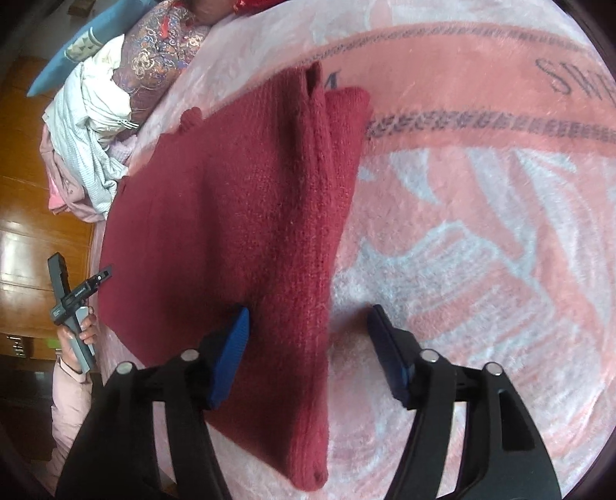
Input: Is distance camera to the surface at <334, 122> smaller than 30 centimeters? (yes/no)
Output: Yes.
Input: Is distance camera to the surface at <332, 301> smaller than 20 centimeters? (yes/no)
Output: Yes.
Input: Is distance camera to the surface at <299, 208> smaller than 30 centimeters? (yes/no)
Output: Yes.
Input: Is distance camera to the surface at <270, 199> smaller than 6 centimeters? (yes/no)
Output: No.
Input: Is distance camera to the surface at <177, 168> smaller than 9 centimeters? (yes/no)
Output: No.
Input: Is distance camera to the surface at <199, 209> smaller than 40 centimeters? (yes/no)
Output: Yes.
